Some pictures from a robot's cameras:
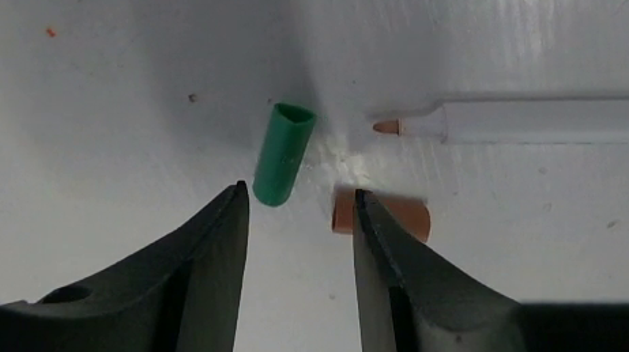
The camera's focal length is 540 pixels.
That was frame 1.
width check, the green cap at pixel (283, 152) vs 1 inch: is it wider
no
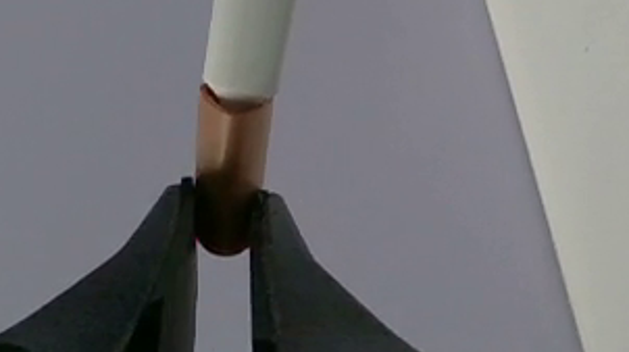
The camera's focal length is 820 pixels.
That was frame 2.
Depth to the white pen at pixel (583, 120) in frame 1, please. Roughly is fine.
6 inches or so.
